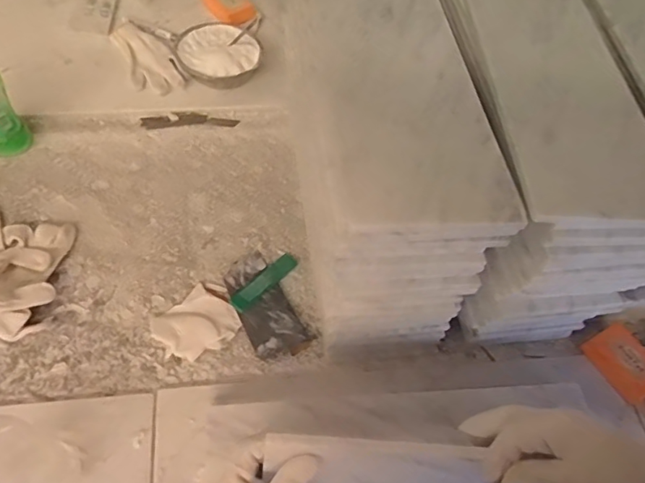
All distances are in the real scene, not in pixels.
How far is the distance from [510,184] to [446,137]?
0.235ft

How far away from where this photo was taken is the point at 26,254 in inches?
26.56

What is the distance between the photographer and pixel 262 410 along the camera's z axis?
57.4cm

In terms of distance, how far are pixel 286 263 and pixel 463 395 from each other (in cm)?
29.8

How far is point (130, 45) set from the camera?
36.07 inches

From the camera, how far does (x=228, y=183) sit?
80.6 centimetres

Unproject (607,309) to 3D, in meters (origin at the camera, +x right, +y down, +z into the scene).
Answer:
(0.341, 0.081, 0.615)

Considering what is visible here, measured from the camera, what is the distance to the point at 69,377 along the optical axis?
0.622m

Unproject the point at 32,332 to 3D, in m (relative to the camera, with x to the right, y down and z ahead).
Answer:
(-0.362, 0.114, 0.641)

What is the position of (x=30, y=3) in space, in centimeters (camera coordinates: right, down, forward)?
(-53.6, -43.7, 94.3)

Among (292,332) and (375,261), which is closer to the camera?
(375,261)

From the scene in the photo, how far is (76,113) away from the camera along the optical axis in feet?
2.803

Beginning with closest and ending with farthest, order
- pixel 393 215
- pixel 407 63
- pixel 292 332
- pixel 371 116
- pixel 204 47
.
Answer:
pixel 393 215
pixel 371 116
pixel 407 63
pixel 292 332
pixel 204 47

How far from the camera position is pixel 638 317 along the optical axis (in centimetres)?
74.8

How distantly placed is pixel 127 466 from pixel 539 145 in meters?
0.548

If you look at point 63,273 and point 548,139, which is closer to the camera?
point 548,139

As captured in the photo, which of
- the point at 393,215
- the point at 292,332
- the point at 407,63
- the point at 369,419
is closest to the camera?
the point at 393,215

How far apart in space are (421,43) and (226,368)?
0.446 metres

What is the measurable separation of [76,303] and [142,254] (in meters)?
0.106

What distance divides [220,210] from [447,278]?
387 mm

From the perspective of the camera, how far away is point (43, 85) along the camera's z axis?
33.97 inches

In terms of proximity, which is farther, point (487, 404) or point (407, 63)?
point (487, 404)

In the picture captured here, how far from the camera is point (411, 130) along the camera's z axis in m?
0.478
